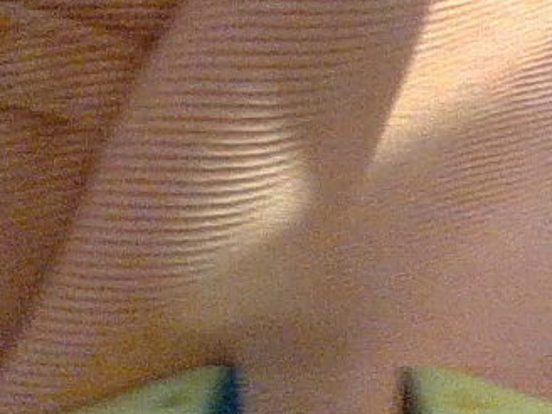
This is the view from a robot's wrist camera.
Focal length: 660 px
Next: the spot at pixel (551, 175) or the spot at pixel (448, 7), which is closer to the camera?
Answer:
Closer: the spot at pixel (448, 7)
Any idea how far the spot at pixel (421, 37) is from the spot at pixel (78, 127), in millimeters? A rough figure will do.
Answer:
Estimated: 45 millimetres.
Now find how far the spot at pixel (219, 152) is from the spot at pixel (448, 7). Report lengths in millimeters. A rough figure will do.
Answer:
~34 millimetres
